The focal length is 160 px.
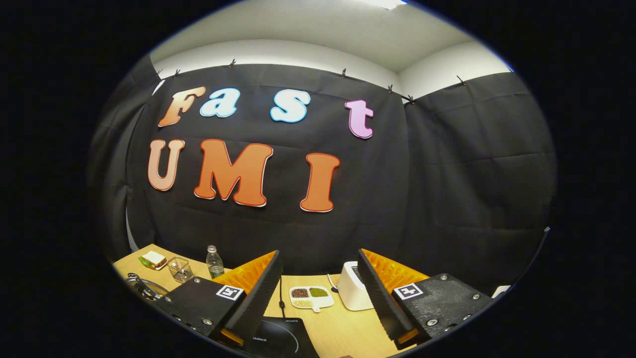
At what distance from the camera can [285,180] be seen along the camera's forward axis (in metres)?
0.62

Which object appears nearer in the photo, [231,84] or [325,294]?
[325,294]

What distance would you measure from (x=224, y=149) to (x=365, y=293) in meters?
0.78

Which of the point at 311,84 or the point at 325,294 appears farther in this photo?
the point at 311,84

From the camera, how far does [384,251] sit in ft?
2.34

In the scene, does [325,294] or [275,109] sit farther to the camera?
[275,109]

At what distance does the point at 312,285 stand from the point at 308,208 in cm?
38.3

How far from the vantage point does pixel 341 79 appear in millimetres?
750

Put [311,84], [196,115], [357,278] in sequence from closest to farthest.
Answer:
[357,278] → [196,115] → [311,84]

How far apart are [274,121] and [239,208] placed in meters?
0.44

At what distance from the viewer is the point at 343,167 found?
68.1 cm

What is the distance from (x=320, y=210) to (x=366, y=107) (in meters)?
0.65

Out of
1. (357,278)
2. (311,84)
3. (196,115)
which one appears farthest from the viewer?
(311,84)

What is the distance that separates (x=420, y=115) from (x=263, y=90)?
91.7cm

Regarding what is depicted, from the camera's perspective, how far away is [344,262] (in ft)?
2.17

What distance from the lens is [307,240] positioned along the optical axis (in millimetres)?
628

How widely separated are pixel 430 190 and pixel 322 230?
0.58m

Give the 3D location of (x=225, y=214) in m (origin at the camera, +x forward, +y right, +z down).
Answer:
(0.555, -0.378, 0.148)

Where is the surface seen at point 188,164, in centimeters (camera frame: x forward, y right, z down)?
(50.7, -55.7, -8.5)

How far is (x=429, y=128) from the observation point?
2.298ft

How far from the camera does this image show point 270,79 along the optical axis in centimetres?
64.6

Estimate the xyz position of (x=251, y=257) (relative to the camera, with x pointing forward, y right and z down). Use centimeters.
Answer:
(57.8, -29.6, 37.1)

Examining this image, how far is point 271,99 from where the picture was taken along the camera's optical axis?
0.63 m
